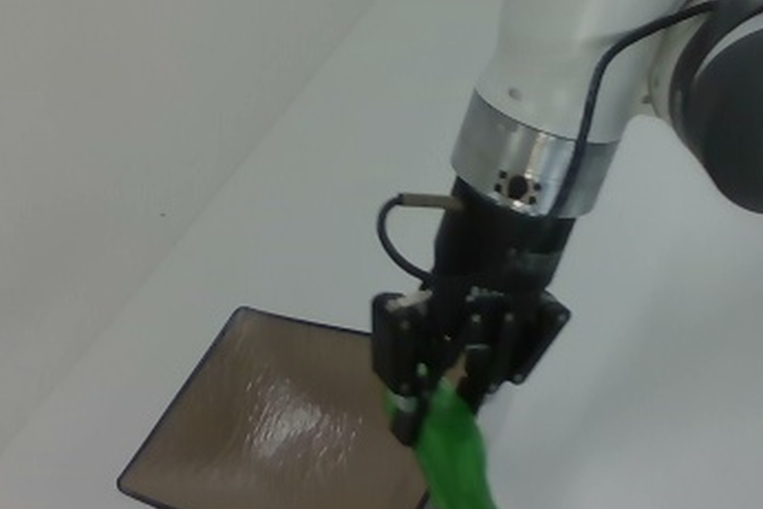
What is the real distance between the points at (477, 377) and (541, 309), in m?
0.059
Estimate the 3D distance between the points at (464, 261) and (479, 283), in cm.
1.5
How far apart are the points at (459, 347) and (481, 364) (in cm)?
5.5
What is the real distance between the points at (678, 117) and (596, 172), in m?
0.054
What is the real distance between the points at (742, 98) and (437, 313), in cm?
22.3
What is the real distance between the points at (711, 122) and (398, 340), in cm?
22.2
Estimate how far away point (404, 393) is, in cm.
80.7
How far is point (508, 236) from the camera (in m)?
0.747
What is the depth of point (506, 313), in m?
0.797
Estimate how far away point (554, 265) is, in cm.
77.3
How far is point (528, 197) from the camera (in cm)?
72.9
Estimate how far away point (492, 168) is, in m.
0.730
